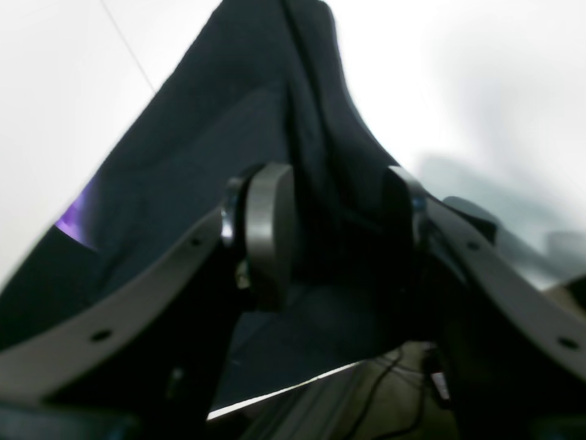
Relative to the camera, pixel (79, 134) sits at a depth of 28.8 centimeters.
Pixel (325, 105) and pixel (79, 134) sit about 22.0 centimeters from each other.
Between pixel (325, 105) and pixel (39, 141), the one that comes first in depth is pixel (325, 105).
Of pixel (535, 185) and pixel (193, 165), the shallower in depth is pixel (535, 185).
The distance of pixel (193, 165) from pixel (112, 188) is about 7.0 centimeters.
The distance from the camera to pixel (571, 40) is 12.7 centimeters.
In camera coordinates, pixel (112, 188) has a depth of 24.2 centimeters.
